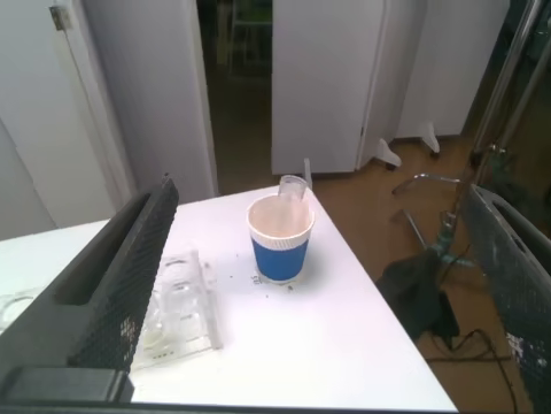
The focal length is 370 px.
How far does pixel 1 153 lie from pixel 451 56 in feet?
6.055

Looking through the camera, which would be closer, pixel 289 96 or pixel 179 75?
pixel 179 75

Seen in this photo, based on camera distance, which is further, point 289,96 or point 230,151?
point 230,151

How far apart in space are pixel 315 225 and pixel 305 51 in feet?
3.380

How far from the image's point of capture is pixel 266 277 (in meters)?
0.459

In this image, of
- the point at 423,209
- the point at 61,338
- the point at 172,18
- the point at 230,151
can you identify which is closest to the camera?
the point at 61,338

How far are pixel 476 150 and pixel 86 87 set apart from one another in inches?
38.15

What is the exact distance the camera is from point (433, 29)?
164.5cm

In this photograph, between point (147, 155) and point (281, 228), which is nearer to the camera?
point (281, 228)

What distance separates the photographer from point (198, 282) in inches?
16.30

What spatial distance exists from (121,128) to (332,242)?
37.29 inches

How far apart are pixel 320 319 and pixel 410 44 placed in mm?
1545

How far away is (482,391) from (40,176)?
58.09 inches

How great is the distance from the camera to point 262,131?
210.5 cm

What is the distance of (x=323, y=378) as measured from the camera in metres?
0.369

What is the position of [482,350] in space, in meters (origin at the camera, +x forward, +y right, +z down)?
(1.125, 0.647, 0.446)

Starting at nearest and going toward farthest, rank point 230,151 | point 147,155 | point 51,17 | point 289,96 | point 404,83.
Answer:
point 51,17, point 147,155, point 289,96, point 404,83, point 230,151

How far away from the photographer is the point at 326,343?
399mm

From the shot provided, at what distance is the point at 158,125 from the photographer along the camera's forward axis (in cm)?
117.1

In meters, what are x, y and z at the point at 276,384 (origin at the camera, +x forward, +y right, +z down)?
(0.366, 0.001, 0.176)

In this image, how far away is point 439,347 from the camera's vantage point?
1.129 m

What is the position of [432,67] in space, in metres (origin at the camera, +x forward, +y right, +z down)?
(1.766, 0.756, -0.671)

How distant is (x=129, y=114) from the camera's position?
117.6cm
